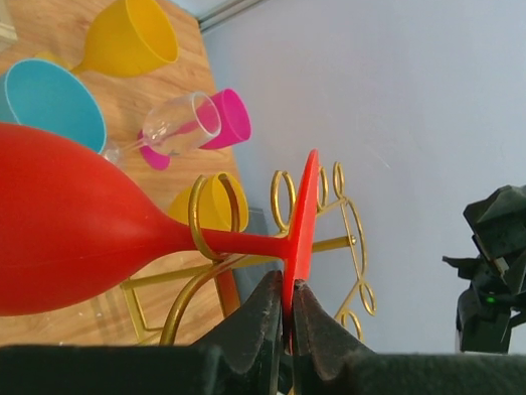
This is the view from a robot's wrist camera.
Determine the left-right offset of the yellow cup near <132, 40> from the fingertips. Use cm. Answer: Roughly 17.6 centimeters to the left for the yellow cup near <132, 40>.
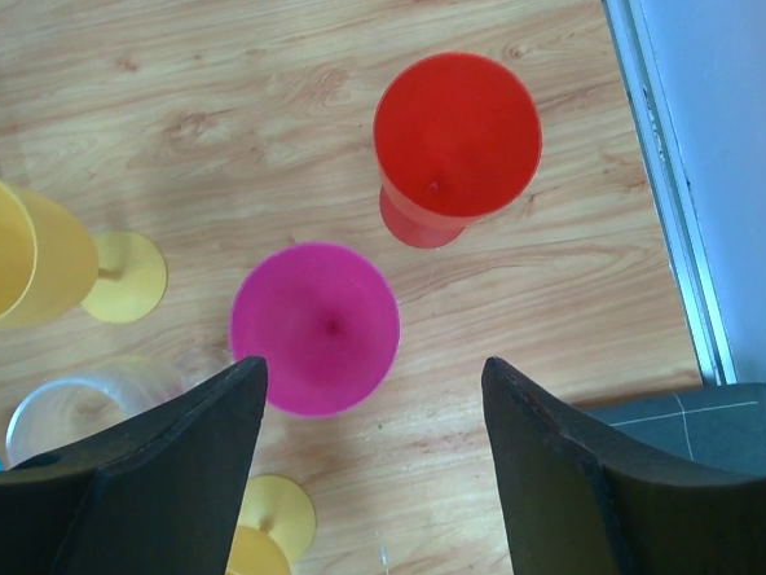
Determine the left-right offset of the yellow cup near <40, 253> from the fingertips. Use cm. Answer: Roughly 16.4 centimeters to the left for the yellow cup near <40, 253>.
